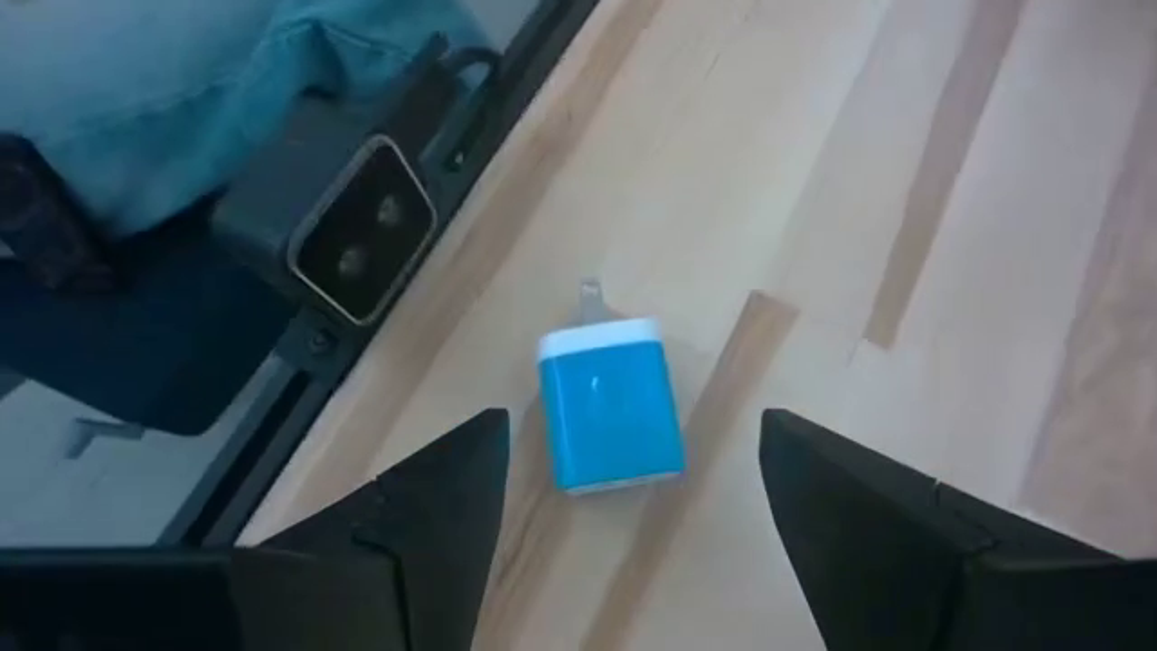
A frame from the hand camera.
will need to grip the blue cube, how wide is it 3.1 cm
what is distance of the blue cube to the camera 14.2 cm
